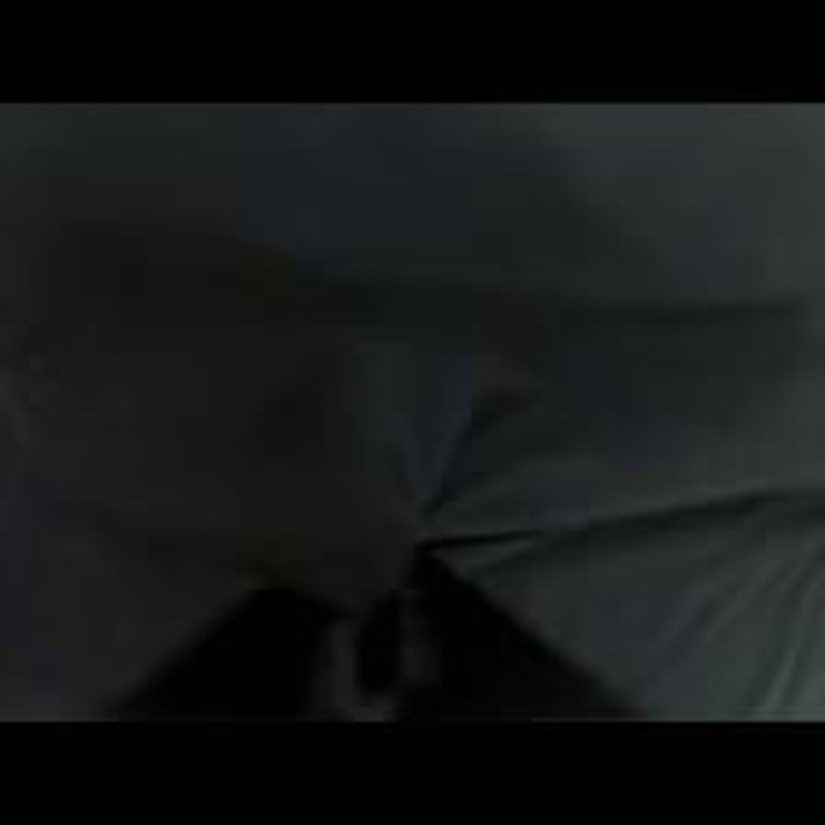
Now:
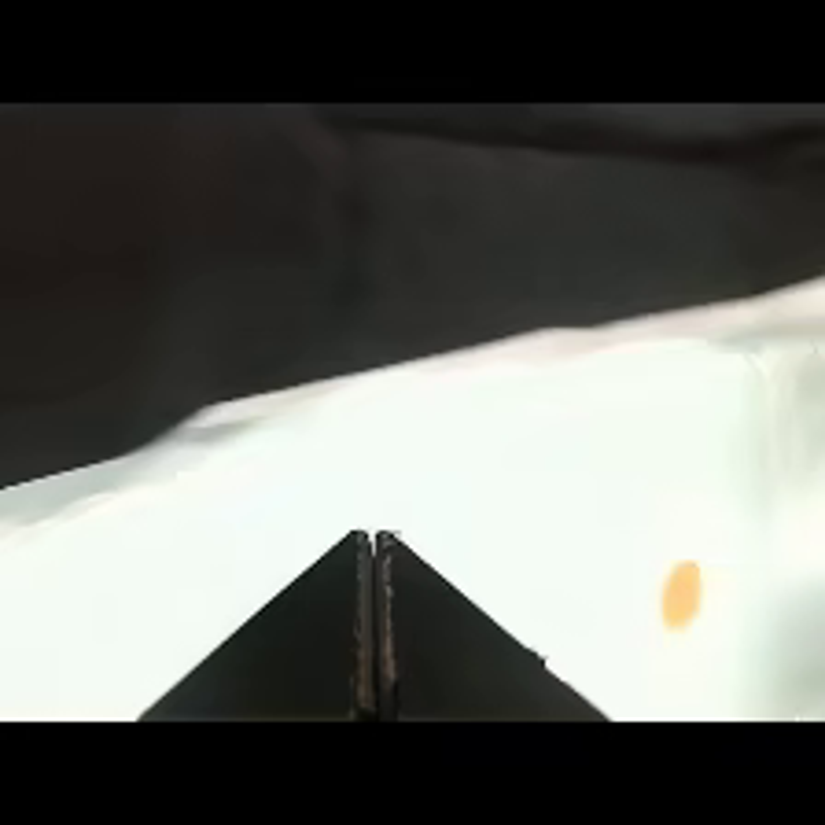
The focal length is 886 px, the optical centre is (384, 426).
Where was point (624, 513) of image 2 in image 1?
out of view
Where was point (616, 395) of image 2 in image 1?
out of view
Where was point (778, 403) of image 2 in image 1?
out of view
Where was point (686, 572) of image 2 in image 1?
out of view
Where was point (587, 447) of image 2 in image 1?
out of view
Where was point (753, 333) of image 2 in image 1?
out of view
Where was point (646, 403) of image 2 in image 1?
out of view
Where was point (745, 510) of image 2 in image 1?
out of view
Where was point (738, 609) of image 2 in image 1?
out of view
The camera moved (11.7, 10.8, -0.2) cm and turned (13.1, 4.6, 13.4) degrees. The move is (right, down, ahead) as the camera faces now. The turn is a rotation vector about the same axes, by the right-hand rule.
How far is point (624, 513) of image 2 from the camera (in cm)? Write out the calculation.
Same point in image 1: out of view, so can't triangulate
Estimated depth ≈ 41.7 cm
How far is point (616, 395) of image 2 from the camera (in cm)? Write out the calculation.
Same point in image 1: out of view, so can't triangulate
Estimated depth ≈ 41.1 cm
